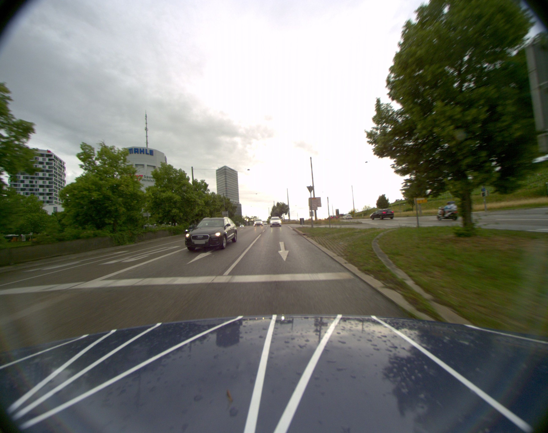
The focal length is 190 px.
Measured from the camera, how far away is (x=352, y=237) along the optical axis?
11.3 meters

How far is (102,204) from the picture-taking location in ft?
47.1

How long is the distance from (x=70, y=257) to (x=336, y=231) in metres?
16.7

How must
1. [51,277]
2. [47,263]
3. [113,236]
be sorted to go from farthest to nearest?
1. [113,236]
2. [47,263]
3. [51,277]

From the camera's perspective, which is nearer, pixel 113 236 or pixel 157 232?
pixel 113 236

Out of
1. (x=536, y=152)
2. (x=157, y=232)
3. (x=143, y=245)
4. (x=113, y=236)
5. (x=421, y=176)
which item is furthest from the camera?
(x=157, y=232)

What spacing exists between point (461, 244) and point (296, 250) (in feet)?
19.6

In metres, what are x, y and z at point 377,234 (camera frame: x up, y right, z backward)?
(-0.94, 5.98, -11.20)

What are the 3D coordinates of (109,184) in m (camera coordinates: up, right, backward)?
(2.52, -12.25, -14.22)

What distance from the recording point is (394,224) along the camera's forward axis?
17.3 meters

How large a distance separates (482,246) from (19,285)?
48.4 ft

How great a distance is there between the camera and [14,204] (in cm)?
901

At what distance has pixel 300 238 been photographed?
13.0m

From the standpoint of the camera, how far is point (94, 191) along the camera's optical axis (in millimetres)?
13554

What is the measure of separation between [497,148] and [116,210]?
20.8 m

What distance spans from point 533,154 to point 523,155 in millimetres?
321

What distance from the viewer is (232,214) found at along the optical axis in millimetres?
74254

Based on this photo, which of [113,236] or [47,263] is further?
[113,236]

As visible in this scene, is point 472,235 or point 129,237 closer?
point 472,235

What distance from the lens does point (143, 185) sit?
17.1m

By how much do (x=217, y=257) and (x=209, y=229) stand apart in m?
1.86

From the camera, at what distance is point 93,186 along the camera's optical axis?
13.3 m

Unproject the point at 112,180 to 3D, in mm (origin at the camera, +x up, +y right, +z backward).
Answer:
(2998, -12666, -14958)
